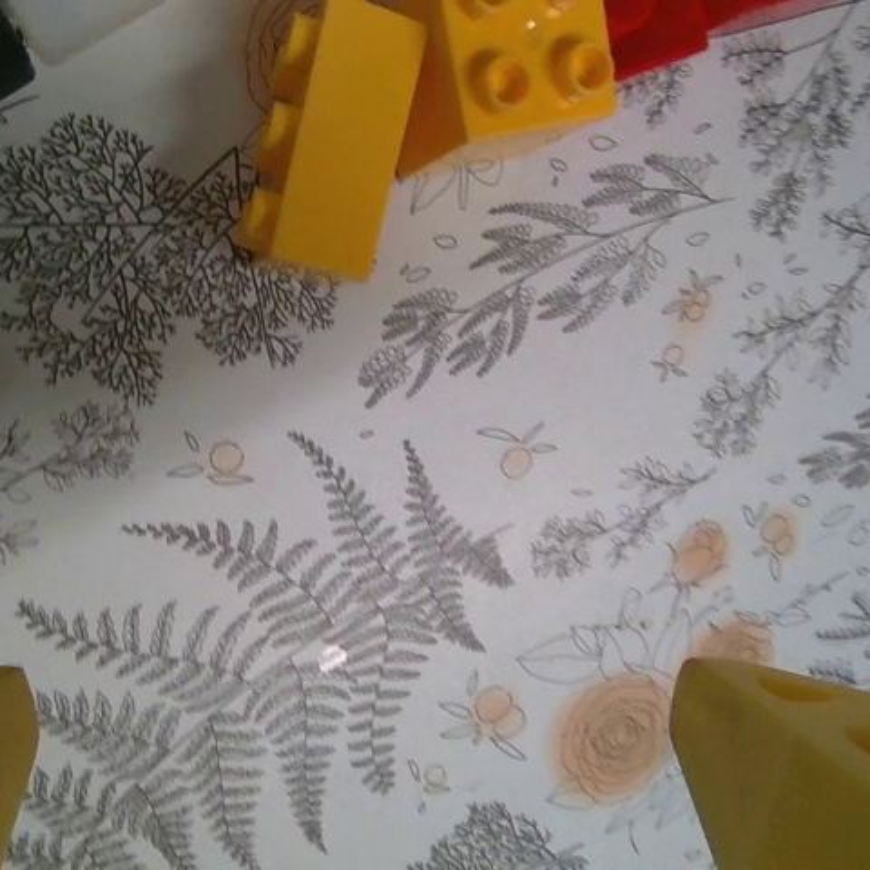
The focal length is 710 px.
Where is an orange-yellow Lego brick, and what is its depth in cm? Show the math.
Position in the image: (343, 82)
Edges: (269, 118), (398, 149)
Apparent size = √((398 − 269)² + (149 − 118)²) = 133 px
Actual size ≈ 2.4 cm
Depth = focal length × actual size / apparent size = 710 × 2.4 / 133 = 12.8 cm
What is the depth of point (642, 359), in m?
0.185
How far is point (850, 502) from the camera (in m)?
0.211
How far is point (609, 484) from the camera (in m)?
0.189
